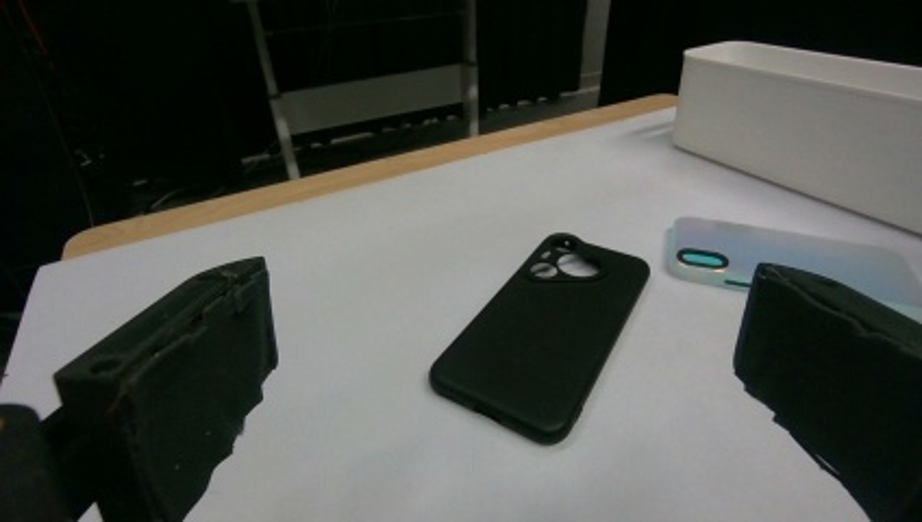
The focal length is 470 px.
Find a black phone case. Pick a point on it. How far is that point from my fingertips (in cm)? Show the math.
Where the fingertips would meet: pixel (504, 288), depth ≈ 11.2 cm
Black phone case: pixel (540, 333), depth ≈ 26.3 cm
Ahead = object depth - fingertip depth = 26.3 - 11.2 = 15.1 cm
Right of the fingertips ≈ 3.5 cm
Down from the fingertips ≈ 3.4 cm
Straight-line distance = √(ahead² + right² + down²) = √(15.1² + 3.5² + 3.4²) = 15.9 cm
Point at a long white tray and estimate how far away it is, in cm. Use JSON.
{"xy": [803, 120], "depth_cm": 38.3}
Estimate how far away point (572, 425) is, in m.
0.221
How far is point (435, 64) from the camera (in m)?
1.805
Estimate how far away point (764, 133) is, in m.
0.413
